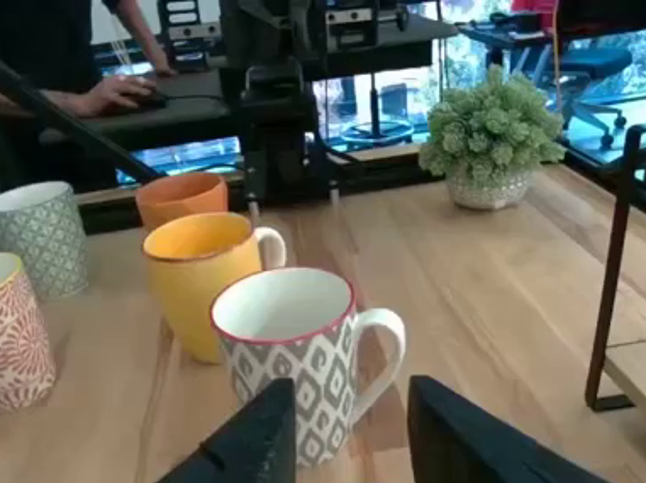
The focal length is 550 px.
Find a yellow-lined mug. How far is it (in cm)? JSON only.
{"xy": [183, 261], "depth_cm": 38.8}
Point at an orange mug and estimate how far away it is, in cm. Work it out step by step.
Position in the image: (161, 204)
Opposite edges: (139, 208), (226, 185)
Span in the image = √((226 - 139)² + (208 - 185)²) = 90 px
True span ≈ 8.5 cm
Distance from the camera = focal length · true span / span in the image = 550 · 8.5 / 90 = 51.9 cm
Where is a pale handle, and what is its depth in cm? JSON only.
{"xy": [384, 319], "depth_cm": 30.8}
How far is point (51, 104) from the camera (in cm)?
67.2
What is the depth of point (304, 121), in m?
0.678
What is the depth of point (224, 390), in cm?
42.1
